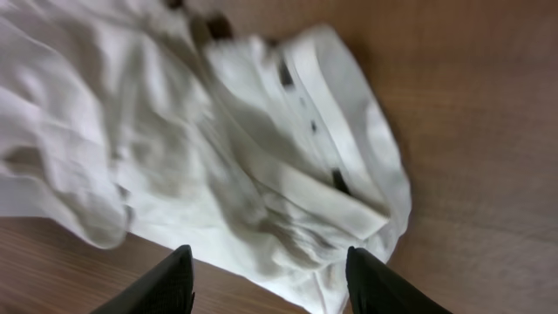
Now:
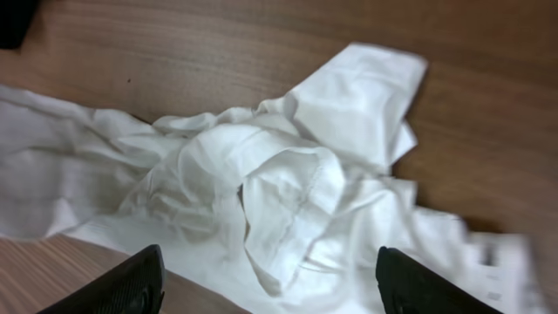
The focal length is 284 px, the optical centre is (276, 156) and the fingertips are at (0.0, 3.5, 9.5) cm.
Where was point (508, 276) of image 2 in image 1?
[308, 84]
